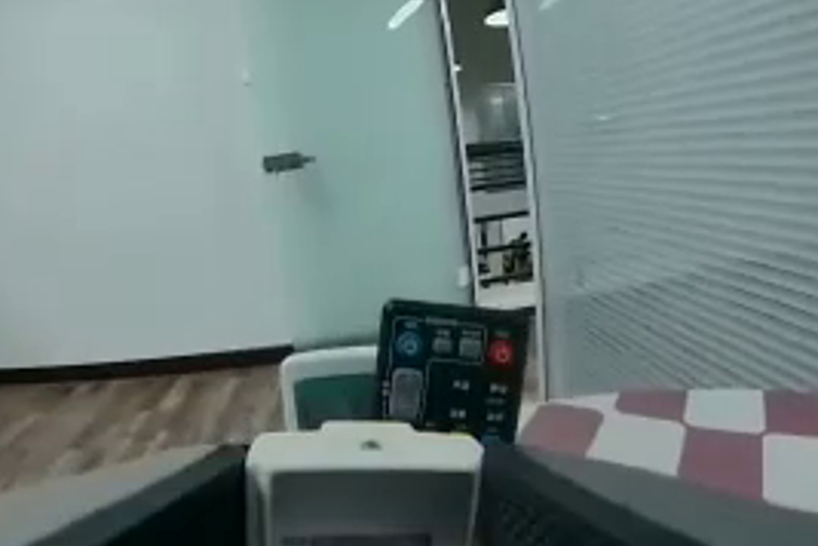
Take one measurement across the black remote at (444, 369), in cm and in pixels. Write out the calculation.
Real span ≈ 4.5 cm
Edges: (378, 363), (521, 377)
Span in pixels = √((521 − 378)² + (377 − 363)²) = 144 px
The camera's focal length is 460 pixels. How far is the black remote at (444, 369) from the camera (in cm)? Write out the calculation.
Distance from the camera = focal length × real span / span in pixels = 460 × 4.5 / 144 = 14.4 cm
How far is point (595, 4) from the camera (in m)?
0.805
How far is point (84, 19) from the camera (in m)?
2.037
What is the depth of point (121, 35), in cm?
205.2
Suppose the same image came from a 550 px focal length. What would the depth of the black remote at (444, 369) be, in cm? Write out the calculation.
Distance from the camera = focal length × real span / span in pixels = 550 × 4.5 / 144 = 17.2 cm
